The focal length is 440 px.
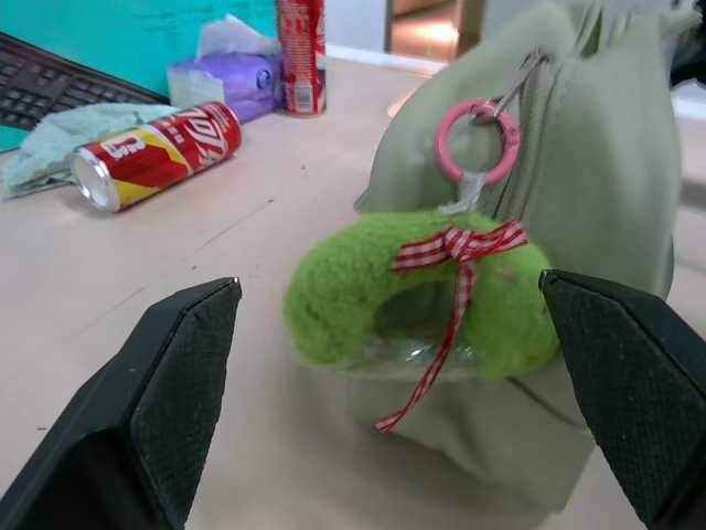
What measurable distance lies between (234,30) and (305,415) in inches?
16.77

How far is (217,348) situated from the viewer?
8.9 cm

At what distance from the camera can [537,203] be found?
129 mm

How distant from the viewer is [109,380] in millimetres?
63

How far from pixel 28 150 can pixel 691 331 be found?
49.3 centimetres

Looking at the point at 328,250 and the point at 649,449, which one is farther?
the point at 328,250

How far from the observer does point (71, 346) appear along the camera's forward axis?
237 mm

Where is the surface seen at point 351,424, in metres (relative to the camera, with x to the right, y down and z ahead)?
(-0.001, 0.075, 0.203)

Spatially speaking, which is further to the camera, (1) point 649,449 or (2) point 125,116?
(2) point 125,116

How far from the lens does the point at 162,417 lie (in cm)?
6.4

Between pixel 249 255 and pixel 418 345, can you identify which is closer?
pixel 418 345

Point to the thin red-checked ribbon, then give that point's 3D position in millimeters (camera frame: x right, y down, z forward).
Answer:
(456, 256), at (24, -2, 102)

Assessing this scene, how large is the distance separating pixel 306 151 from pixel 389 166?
33.0 centimetres

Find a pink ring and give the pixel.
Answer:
(475, 141)

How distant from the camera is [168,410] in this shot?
2.58 inches

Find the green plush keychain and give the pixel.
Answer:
(415, 293)

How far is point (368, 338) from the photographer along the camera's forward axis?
124 mm

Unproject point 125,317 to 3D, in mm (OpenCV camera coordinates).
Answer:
(-136, 31, 256)

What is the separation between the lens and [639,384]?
0.069m

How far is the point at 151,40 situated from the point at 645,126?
0.541 m
